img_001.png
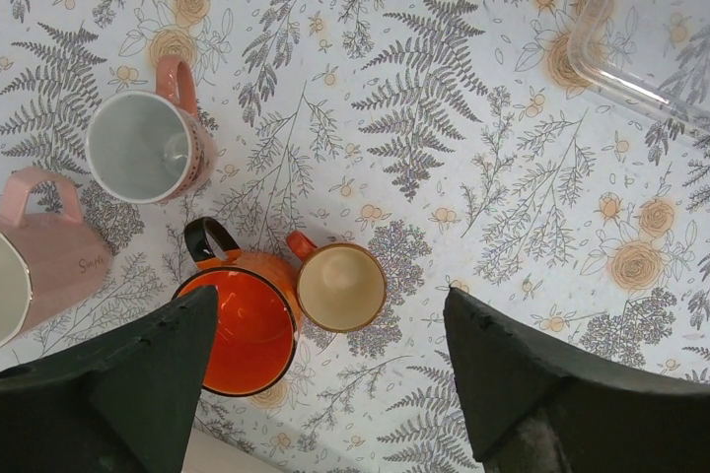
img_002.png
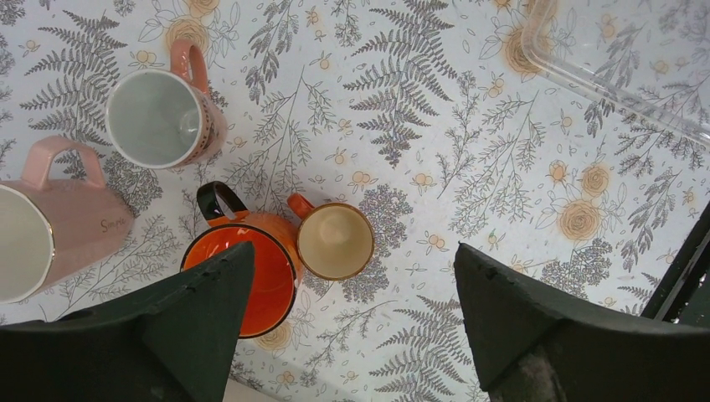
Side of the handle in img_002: left.
